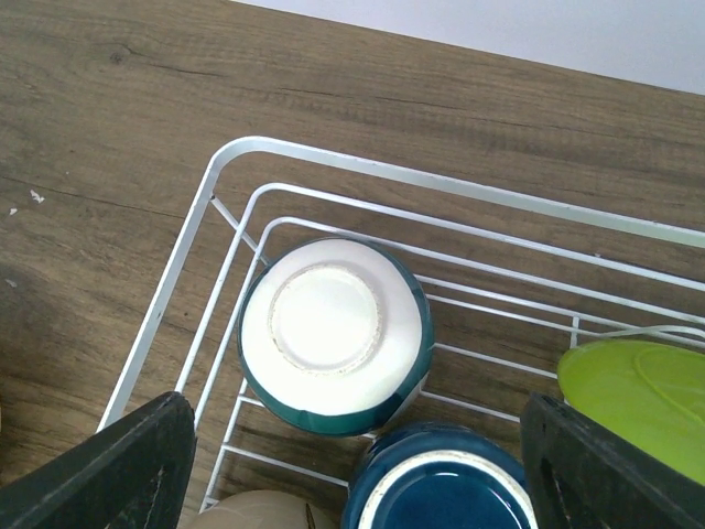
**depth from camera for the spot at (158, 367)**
286 millimetres

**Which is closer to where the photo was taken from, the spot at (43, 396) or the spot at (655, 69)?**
the spot at (43, 396)

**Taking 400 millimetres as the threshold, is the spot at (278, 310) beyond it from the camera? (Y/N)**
N

